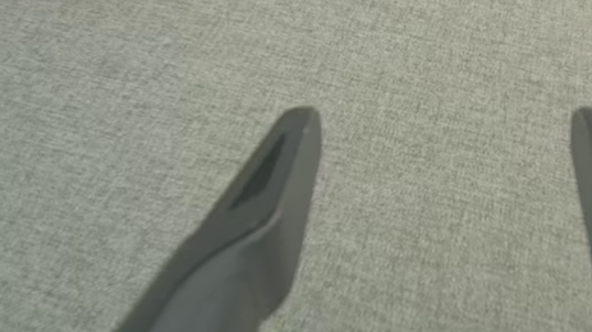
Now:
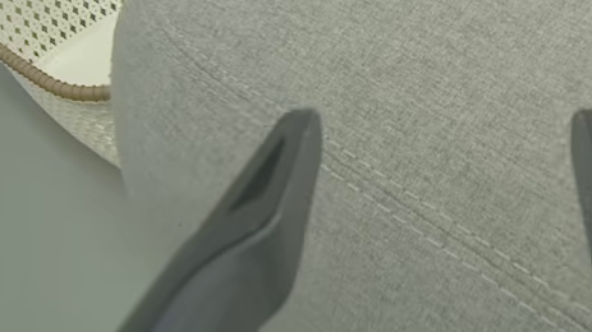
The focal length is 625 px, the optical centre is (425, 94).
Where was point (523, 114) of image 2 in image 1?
out of view
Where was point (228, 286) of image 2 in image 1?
on the gripper
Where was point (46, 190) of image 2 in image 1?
out of view
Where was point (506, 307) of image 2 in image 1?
out of view
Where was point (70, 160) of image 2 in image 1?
out of view
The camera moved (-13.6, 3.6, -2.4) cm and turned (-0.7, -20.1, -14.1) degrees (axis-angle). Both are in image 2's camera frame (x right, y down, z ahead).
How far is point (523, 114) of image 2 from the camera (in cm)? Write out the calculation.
In image 1: out of view, so can't triangulate
Depth by eye ≈ 19.1 cm
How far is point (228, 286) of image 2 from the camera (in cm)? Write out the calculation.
In image 1: it moves with the camera, so can't triangulate
Depth by eye ≈ 7.2 cm
